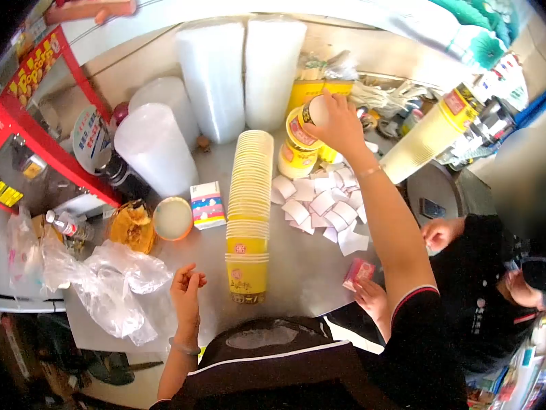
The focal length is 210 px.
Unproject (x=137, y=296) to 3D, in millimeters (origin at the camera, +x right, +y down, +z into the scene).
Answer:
(-402, 265, 477)

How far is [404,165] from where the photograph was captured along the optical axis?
0.614m

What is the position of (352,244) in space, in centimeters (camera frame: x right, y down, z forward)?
(24.7, 12.4, 61.4)

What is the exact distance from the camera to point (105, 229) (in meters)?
0.552

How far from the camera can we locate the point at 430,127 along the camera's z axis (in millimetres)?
445

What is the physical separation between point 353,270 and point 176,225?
0.541 metres

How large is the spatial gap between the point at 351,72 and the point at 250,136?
1.434 feet

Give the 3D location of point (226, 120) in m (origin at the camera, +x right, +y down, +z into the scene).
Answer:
(-0.155, -0.276, 0.636)

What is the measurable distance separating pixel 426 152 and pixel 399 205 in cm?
40.4

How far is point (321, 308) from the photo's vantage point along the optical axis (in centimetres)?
55.1

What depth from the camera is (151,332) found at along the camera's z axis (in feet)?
1.497

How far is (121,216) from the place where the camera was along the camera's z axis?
55.1 centimetres

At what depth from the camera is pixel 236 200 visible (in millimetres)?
541

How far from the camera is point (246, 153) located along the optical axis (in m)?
0.583

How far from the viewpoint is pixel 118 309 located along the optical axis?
0.407 meters

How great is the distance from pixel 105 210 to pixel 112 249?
0.554ft
